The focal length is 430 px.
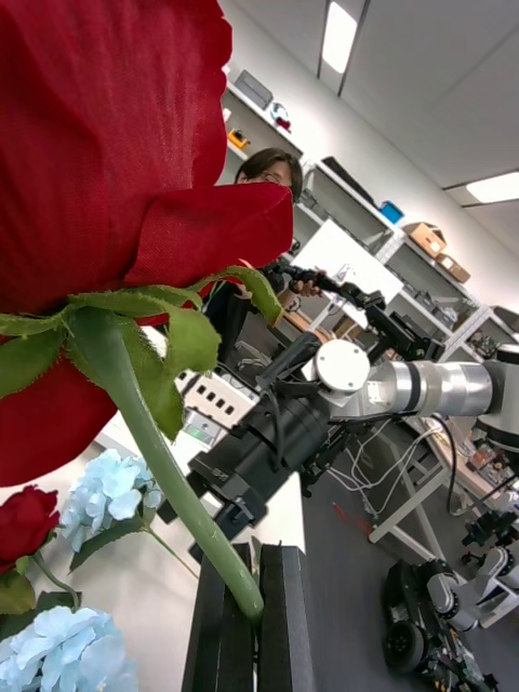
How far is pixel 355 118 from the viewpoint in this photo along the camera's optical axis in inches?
213.71

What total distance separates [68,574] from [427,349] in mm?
876

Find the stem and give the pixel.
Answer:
(174, 477)

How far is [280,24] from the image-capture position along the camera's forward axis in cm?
478.5

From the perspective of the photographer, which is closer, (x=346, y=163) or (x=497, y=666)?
(x=497, y=666)

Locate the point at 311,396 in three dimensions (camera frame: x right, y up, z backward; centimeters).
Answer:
(6.2, -5.6, -48.0)

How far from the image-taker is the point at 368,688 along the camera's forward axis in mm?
1706

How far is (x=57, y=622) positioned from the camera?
1.193 feet

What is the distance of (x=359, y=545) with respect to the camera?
2.557m

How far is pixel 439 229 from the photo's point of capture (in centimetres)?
528.1

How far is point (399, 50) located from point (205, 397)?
411.5cm

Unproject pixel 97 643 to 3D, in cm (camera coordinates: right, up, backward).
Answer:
(-12.7, -23.7, -33.4)

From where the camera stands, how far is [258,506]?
1.384ft

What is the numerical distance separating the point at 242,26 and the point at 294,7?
4.238 ft

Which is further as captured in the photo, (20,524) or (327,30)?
(327,30)

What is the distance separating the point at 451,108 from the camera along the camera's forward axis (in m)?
3.898

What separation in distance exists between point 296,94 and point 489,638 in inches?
231.56

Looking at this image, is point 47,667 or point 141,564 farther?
point 141,564
